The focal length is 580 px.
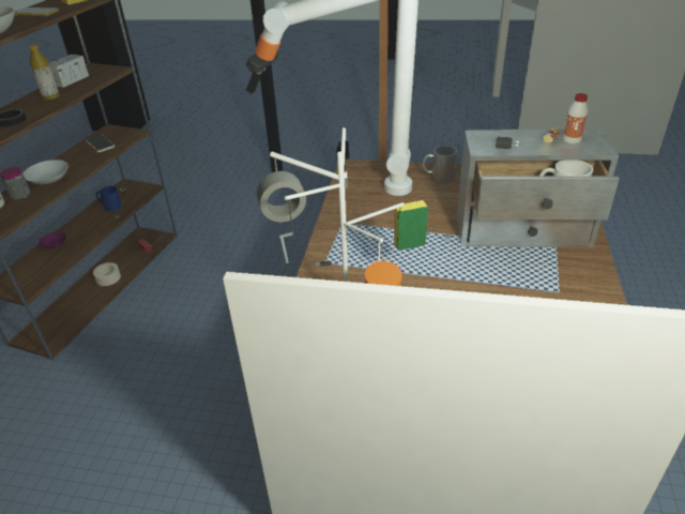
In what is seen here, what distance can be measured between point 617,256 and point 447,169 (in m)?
1.18

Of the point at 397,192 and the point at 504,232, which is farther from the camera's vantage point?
the point at 397,192

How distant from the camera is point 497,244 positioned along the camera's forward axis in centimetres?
170.2

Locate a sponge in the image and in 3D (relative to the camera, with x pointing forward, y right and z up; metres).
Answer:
(410, 225), at (1.401, 0.162, 0.076)

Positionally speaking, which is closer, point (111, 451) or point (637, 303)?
point (111, 451)

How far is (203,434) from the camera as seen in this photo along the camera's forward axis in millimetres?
2001

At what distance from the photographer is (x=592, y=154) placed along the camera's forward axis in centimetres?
152.8

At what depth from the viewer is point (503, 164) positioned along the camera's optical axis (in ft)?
5.34

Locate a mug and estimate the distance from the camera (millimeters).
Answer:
(442, 164), 1974 millimeters

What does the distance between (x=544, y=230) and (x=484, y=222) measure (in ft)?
0.56

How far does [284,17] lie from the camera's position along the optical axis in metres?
1.66

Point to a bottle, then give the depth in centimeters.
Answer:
(576,119), 154.2 centimeters

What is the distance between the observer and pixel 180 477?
1.87 meters

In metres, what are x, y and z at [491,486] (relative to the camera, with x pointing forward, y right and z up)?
(1.367, 0.346, -0.533)

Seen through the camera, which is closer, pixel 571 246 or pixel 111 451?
pixel 571 246

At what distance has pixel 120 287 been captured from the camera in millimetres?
2624

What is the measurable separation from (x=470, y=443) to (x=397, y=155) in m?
0.95

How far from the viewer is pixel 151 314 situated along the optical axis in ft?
8.19

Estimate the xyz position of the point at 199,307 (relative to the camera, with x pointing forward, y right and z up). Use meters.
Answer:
(2.518, -0.620, -0.220)

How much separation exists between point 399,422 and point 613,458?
0.45 meters
